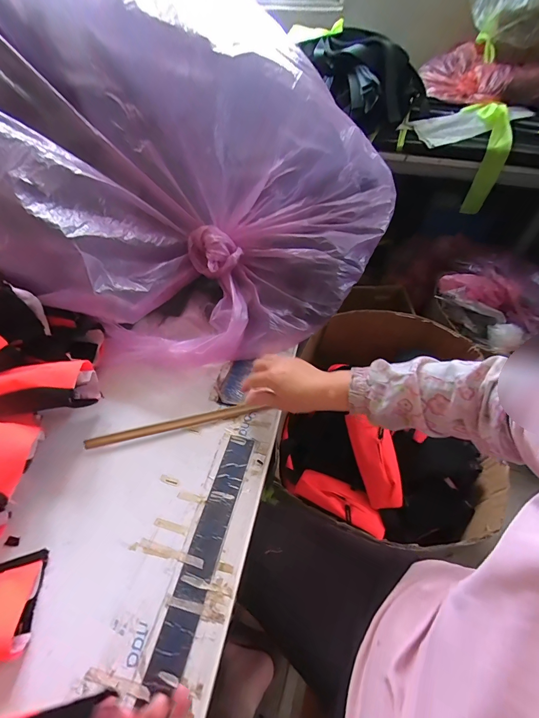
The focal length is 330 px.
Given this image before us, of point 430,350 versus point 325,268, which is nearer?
point 325,268

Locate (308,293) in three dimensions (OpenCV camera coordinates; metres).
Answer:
(0.071, -0.122, 0.607)

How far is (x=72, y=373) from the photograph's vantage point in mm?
468

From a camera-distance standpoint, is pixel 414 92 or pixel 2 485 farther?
pixel 414 92

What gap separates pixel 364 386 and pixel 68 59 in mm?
768

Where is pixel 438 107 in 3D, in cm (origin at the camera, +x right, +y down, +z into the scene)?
(60.3, -90.0, 117.3)

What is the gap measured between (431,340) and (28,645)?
107.1 centimetres

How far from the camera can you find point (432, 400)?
1.252 ft

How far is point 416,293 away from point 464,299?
202 mm

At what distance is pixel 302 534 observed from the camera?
1.745 feet

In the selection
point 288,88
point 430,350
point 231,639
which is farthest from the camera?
point 430,350

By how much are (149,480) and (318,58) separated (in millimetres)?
1343

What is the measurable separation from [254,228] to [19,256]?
404mm

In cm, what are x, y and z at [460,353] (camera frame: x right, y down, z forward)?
(58.0, -1.8, 99.8)

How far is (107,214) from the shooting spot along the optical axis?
57.4cm

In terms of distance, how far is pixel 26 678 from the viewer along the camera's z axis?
34.8cm

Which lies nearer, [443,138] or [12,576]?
[12,576]

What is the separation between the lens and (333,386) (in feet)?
1.417

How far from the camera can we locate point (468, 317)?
116.5 cm

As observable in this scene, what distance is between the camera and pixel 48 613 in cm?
37.9

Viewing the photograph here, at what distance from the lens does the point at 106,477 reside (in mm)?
474

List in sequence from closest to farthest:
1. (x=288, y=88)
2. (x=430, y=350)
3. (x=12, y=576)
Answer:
(x=12, y=576), (x=288, y=88), (x=430, y=350)

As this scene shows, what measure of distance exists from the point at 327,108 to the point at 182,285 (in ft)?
1.317
